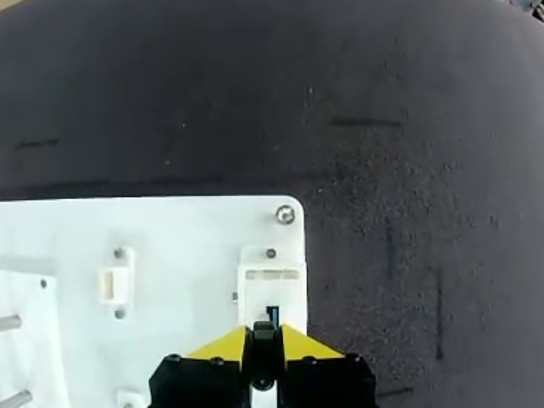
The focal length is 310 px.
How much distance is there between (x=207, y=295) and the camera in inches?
5.73

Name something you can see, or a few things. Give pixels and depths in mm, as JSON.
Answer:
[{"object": "thin dark USB connector", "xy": [263, 354], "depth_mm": 102}]

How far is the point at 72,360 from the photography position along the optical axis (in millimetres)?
135

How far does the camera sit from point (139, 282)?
5.74 inches

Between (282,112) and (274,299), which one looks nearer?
(274,299)

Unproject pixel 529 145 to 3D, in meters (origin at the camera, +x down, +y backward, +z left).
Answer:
(-0.049, -0.179, -0.201)

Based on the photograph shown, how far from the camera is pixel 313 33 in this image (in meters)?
0.19

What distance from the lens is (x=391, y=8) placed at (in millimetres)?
196

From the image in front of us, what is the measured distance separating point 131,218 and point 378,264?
0.13 m

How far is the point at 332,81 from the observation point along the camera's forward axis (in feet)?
0.59

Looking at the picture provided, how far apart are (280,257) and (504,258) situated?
15.0cm

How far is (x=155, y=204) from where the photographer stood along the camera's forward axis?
0.504 ft

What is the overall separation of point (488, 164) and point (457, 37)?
0.367 ft

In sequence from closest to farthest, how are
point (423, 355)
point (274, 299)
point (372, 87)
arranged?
point (274, 299) → point (423, 355) → point (372, 87)

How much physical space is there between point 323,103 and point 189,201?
0.310 feet

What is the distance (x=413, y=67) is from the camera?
0.18 meters

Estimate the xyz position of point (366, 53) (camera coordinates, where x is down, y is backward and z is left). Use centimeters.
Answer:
(-10.1, -18.5, -6.2)

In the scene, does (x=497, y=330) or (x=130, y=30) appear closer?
(x=497, y=330)
